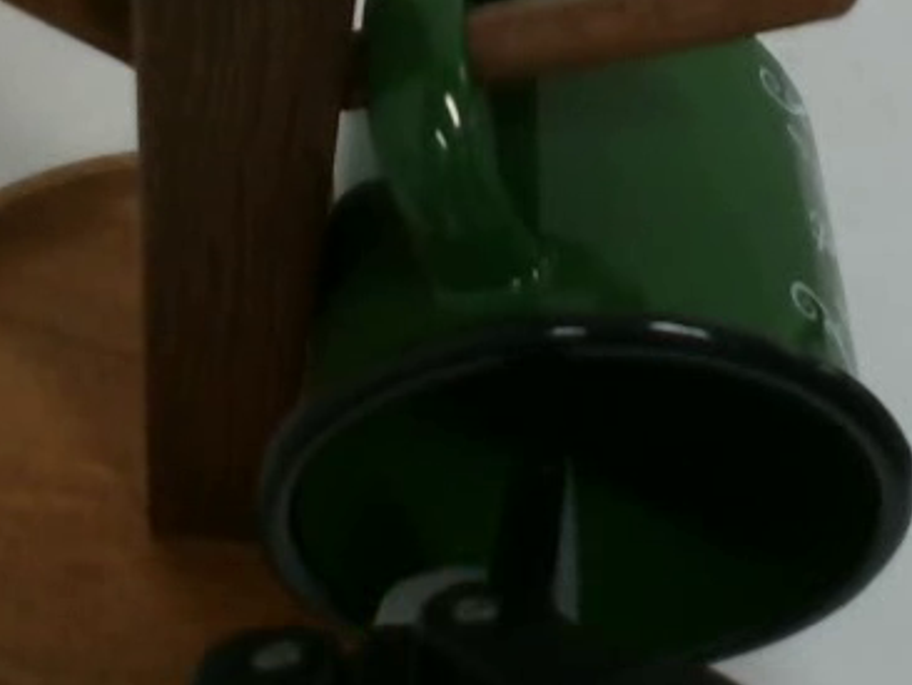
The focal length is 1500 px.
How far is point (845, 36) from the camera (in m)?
0.407
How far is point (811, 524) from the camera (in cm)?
22.1
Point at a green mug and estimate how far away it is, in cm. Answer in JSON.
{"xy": [579, 282], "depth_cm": 18.1}
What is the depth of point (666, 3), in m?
0.172
